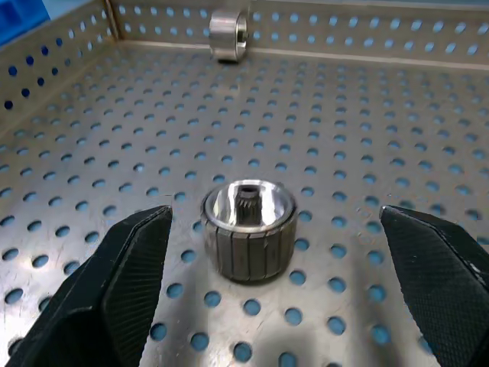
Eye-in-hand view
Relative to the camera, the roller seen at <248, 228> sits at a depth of 0.108m.
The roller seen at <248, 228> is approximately 0.033m in width.
